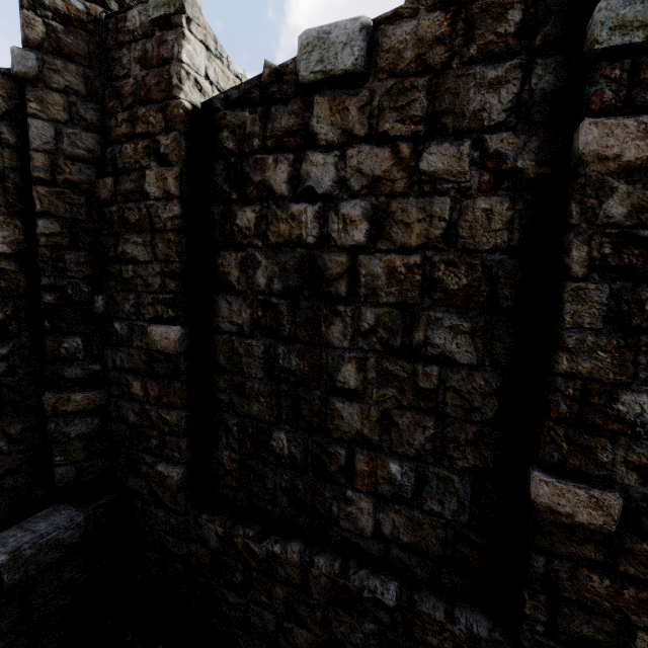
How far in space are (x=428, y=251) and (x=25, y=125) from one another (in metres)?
4.56

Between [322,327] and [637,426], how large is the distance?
2411mm

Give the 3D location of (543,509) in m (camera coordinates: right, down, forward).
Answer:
(1.54, 1.30, 2.28)

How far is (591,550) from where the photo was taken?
7.39ft

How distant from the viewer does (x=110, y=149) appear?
145 inches

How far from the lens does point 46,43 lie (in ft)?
11.1

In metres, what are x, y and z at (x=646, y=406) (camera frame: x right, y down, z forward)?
(2.05, 0.52, 2.06)

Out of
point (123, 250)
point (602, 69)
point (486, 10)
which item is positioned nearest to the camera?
point (602, 69)

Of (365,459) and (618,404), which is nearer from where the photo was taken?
(618,404)

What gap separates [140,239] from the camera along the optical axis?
363cm

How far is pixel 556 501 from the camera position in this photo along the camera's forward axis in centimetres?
224

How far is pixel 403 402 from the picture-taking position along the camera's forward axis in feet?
9.82

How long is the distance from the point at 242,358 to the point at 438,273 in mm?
2237

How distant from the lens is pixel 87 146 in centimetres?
369

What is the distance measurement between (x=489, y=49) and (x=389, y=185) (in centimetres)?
119

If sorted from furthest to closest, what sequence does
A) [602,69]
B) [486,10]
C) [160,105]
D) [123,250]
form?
[123,250] > [160,105] > [486,10] > [602,69]

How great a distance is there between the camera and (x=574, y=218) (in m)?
2.11

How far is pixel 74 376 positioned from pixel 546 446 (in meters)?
4.91

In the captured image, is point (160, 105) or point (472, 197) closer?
point (472, 197)

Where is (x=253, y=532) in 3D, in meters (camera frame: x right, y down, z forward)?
(-0.79, 2.33, 3.63)

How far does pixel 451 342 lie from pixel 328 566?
2.56m

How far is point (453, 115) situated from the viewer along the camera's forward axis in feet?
8.55

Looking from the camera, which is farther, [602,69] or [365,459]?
[365,459]
